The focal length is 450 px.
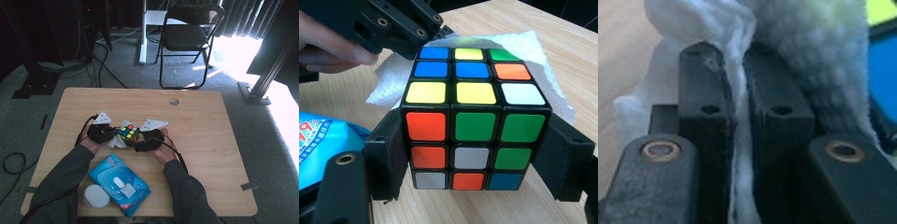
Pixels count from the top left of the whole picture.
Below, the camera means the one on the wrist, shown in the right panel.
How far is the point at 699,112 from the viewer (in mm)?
79

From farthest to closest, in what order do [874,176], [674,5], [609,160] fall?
[609,160] → [674,5] → [874,176]

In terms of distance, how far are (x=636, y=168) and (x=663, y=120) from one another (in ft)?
0.075

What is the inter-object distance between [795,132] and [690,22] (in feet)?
0.117

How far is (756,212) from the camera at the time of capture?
0.083 metres

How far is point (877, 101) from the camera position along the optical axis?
0.273 ft

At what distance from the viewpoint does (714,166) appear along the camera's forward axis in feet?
0.264

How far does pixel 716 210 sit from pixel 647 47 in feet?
0.469

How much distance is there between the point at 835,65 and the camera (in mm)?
80

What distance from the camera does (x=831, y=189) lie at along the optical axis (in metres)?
0.066

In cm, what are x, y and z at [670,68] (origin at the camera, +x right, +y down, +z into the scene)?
(-1.9, -1.1, 11.0)

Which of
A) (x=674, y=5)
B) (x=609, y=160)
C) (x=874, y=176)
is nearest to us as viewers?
(x=874, y=176)

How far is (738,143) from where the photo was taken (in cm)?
8.8

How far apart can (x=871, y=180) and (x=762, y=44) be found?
40 mm

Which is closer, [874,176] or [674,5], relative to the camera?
[874,176]

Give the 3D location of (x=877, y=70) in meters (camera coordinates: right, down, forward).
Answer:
(0.023, -0.008, 0.087)

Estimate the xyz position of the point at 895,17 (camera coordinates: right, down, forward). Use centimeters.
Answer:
(2.6, -1.7, 8.4)

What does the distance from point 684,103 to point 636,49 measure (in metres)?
0.137

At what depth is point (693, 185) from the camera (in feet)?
0.214

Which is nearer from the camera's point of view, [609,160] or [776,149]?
[776,149]

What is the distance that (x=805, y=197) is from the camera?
78 mm
